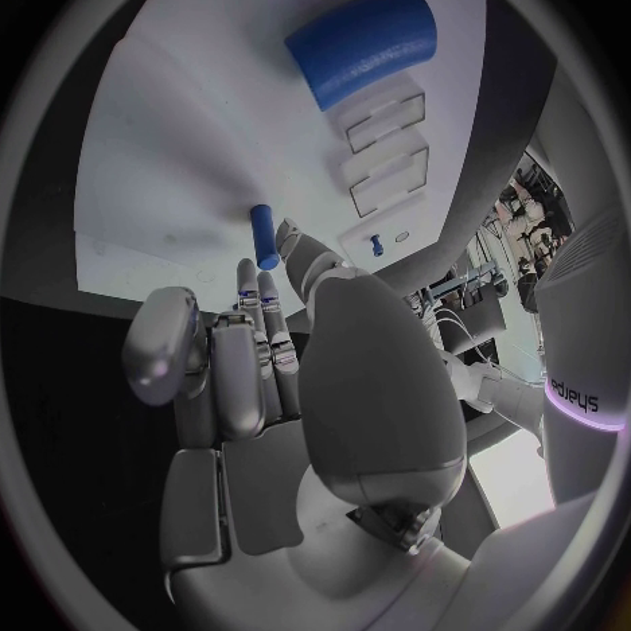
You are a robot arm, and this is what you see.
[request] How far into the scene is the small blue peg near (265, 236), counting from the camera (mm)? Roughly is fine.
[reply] I'd estimate 117 millimetres.
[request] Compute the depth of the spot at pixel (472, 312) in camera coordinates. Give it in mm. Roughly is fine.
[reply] That's 1146 millimetres.
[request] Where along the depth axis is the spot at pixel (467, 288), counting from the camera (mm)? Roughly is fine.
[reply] The spot at pixel (467, 288) sits about 1201 millimetres away.
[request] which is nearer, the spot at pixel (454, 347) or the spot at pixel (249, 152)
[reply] the spot at pixel (249, 152)
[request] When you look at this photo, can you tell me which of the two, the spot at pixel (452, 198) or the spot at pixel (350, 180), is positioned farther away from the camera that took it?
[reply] That would be the spot at pixel (452, 198).
